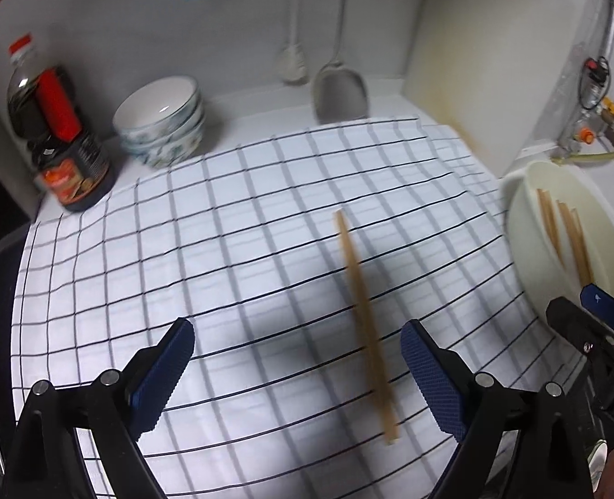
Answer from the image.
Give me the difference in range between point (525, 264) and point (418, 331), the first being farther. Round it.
15 cm
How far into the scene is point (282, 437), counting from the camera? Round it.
18 cm
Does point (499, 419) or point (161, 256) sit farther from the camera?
Point (161, 256)
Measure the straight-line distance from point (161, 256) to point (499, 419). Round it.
30 cm
